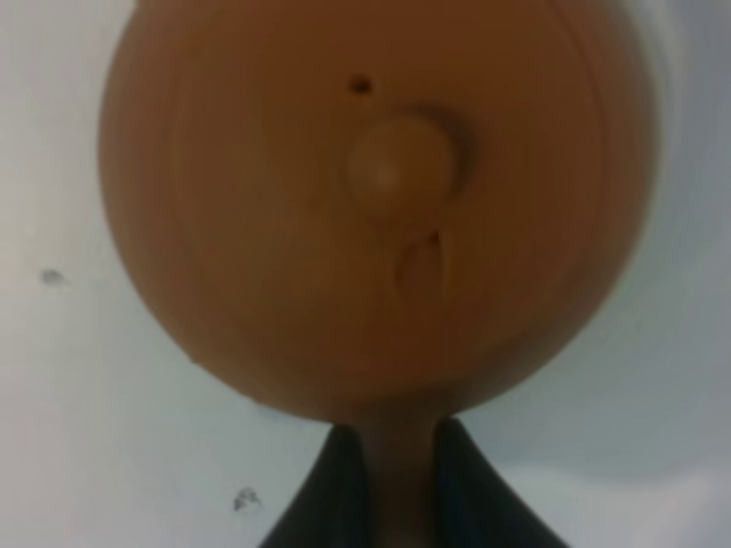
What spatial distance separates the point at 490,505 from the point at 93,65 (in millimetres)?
115

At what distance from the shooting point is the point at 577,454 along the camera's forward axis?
0.595 feet

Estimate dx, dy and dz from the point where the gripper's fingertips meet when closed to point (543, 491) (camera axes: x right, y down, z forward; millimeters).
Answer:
(44, 27, 64)

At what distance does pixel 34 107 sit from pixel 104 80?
1.6cm

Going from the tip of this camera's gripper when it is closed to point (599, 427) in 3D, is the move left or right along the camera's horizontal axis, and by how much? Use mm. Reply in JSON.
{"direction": "right", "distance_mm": 57}

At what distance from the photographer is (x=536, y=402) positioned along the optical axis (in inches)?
6.92

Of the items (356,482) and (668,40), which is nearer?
(356,482)

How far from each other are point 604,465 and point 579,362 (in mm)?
31

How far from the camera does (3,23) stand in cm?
13.8

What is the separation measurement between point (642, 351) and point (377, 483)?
0.095 m

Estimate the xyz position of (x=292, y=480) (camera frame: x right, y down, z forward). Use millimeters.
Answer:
(-19, 53, 180)

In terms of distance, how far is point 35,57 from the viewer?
14.1 centimetres

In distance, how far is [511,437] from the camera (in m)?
0.179

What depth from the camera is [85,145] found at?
0.489 ft

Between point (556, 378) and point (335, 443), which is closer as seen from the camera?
point (335, 443)

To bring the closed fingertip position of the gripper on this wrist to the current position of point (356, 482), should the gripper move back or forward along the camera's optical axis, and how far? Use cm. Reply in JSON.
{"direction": "back", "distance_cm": 2.5}

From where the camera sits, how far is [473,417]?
0.576 ft

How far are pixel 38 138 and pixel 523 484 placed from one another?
14.2 centimetres

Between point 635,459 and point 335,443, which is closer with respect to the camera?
point 335,443

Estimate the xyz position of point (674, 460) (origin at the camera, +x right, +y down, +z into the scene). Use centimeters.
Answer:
(8.0, 4.8, 18.3)

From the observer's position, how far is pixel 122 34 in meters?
0.142

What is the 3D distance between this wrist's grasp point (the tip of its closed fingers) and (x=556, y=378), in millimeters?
70

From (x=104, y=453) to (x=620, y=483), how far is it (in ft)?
0.436

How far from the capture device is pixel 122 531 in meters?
0.183

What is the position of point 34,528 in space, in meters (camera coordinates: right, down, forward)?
(-0.086, 0.065, 0.182)
